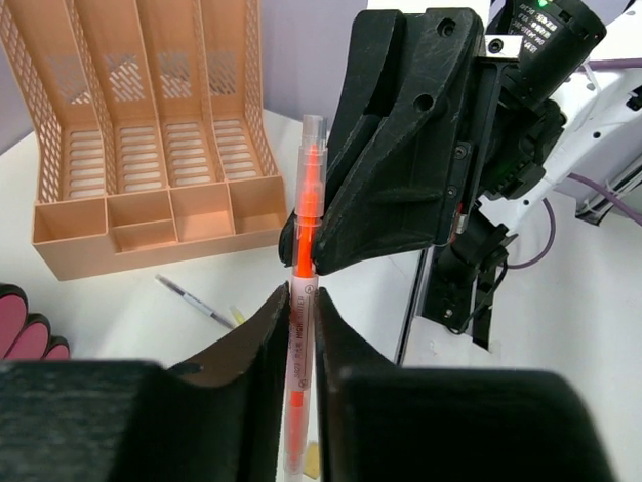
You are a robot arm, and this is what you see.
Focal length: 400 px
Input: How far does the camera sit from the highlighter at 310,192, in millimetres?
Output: 143 mm
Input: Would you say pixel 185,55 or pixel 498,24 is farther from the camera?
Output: Pixel 185,55
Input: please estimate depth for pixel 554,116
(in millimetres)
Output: 296 mm
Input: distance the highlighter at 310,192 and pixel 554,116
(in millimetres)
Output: 245 mm
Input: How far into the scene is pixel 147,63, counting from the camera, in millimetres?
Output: 599 mm
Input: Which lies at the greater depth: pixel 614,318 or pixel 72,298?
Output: Pixel 614,318
